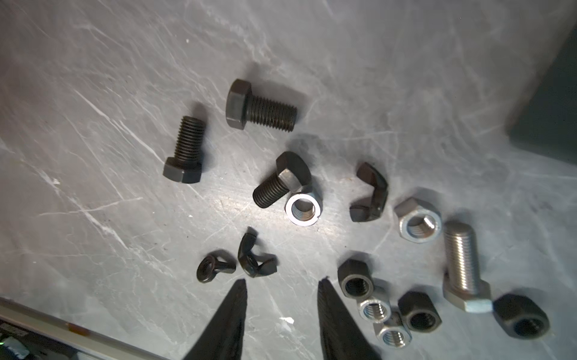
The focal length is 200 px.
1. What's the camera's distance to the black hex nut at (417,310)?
around 14.5 centimeters
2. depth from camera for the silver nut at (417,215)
around 13.5 centimeters
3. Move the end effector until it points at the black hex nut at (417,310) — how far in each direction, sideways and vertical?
9.6 centimeters to the right, 5.8 centimeters down
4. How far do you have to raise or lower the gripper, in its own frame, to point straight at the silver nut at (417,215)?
0.6 centimeters up
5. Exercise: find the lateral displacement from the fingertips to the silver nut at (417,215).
8.9 centimeters to the right
